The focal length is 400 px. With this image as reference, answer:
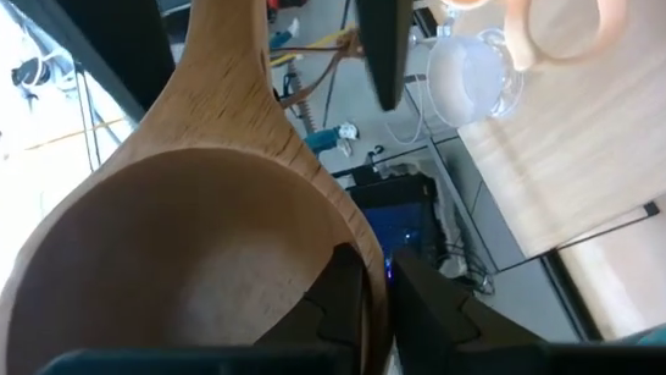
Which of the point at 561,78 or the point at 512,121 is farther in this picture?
the point at 512,121

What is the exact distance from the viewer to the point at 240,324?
118 mm

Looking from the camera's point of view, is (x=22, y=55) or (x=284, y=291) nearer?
(x=284, y=291)

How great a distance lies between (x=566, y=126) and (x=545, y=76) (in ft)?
0.12

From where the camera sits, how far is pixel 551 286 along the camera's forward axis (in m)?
0.49

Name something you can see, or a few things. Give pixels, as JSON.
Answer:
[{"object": "clear glass cup", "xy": [470, 73]}]

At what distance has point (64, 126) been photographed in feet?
10.61

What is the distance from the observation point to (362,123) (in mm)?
3346

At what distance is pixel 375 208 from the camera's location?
2.17 m

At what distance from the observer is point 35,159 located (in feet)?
9.82

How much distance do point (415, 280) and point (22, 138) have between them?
379.6 centimetres

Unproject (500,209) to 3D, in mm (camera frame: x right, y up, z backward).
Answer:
(144, -19, -334)

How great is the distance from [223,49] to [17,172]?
359.5 cm

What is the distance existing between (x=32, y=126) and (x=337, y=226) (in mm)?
3839

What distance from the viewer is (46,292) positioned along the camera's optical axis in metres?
0.10

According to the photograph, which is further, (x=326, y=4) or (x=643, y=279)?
(x=326, y=4)

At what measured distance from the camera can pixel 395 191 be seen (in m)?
2.23

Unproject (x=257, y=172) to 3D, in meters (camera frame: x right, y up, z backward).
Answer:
(-0.020, 0.004, -0.104)
